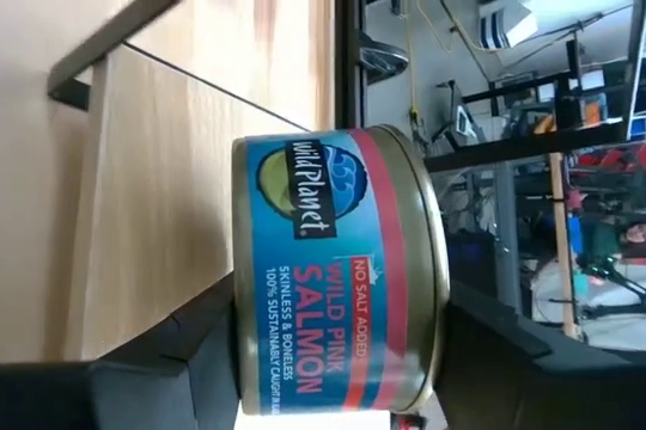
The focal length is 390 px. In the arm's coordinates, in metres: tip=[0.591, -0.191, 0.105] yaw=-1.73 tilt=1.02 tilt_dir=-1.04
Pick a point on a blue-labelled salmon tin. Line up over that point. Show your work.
Blue-labelled salmon tin: pixel (336, 269)
Where the gripper would land: (199, 285)
Offset right in the image ≈ -0.025 m (as if seen from straight overhead; perspective puts the point's pixel right of the landing spot)
Offset up in the image ≈ 0.001 m
Image right, in the arm's axes = (cos(yaw), sin(yaw)) = (cos(-1.73), sin(-1.73)) = (-0.159, -0.987)
Image up, in the arm's axes = (-sin(yaw), cos(yaw)) = (0.987, -0.159)
Move = offset right * image right + offset up * image up = -0.025 * (-0.159, -0.987) + 0.001 * (0.987, -0.159) = (0.005, 0.025) m
Target = tip + move = (0.591, -0.191) + (0.005, 0.025) = (0.596, -0.166) m
Length of the move = sqrt(0.005^2 + 0.025^2) = 0.025 m
Already lined up (within 0.02 m)? 0.025 >= 0.02, so no
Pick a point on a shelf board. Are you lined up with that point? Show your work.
Shelf board: pixel (209, 155)
Where the gripper would land: (199, 285)
Offset right in the image ≈ 0.000 m
Offset up in the image ≈ 0.052 m
Image right, in the arm's axes = (cos(yaw), sin(yaw)) = (cos(-1.73), sin(-1.73)) = (-0.159, -0.987)
Image up, in the arm's axes = (-sin(yaw), cos(yaw)) = (0.987, -0.159)
Move = offset right * image right + offset up * image up = 0.000 * (-0.159, -0.987) + 0.052 * (0.987, -0.159) = (0.051, -0.008) m
Target = tip + move = (0.591, -0.191) + (0.051, -0.008) = (0.642, -0.199) m
Length of the move = sqrt(0.051^2 + (-0.008)^2) = 0.052 m
Lined up (within 0.02 m)? 0.052 >= 0.02, so no
